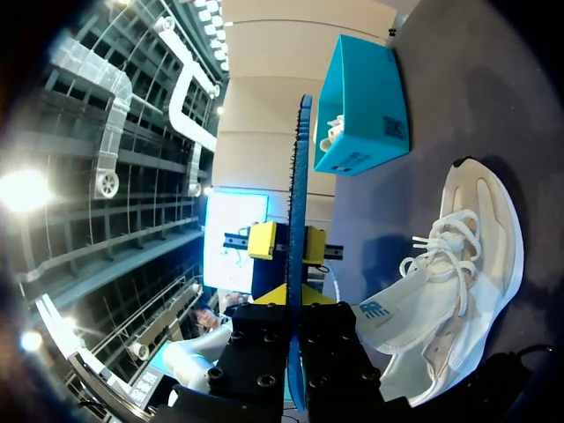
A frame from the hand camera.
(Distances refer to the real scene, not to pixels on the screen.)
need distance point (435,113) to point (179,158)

about 6.4 m

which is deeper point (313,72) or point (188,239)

point (188,239)

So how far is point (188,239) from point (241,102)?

about 5.4 m

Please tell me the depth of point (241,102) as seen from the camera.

about 1.8 m

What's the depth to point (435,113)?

about 0.2 m

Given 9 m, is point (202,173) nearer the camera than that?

yes

